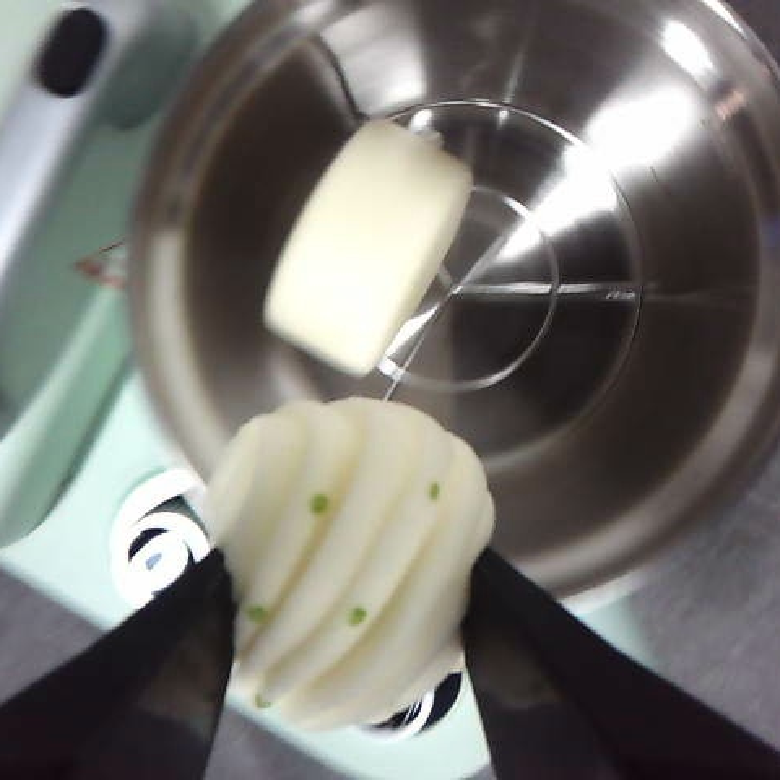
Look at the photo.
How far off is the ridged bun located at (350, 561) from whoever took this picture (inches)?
4
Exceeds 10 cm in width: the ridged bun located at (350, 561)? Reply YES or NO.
NO
